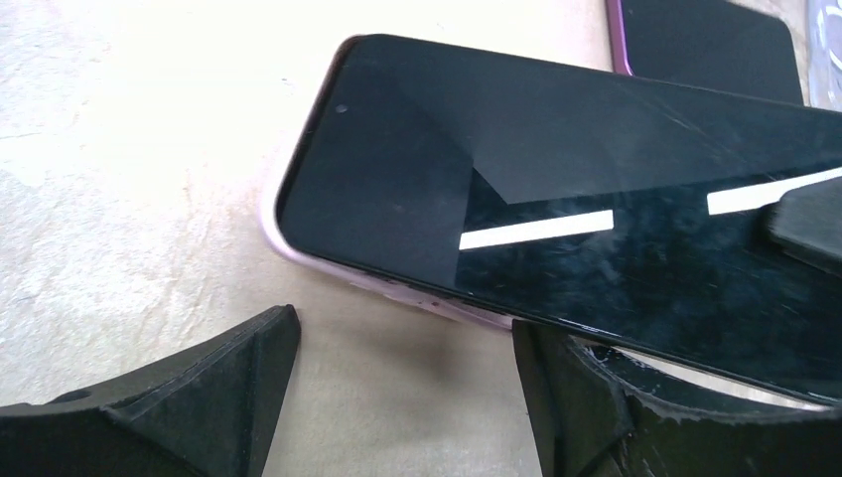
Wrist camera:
How far apart are the fingertips and the dark phone located at (548,189), in cm? No need to be exact. Answer in a sentence.
The gap from the gripper tips to the dark phone located at (548,189) is around 7 cm.

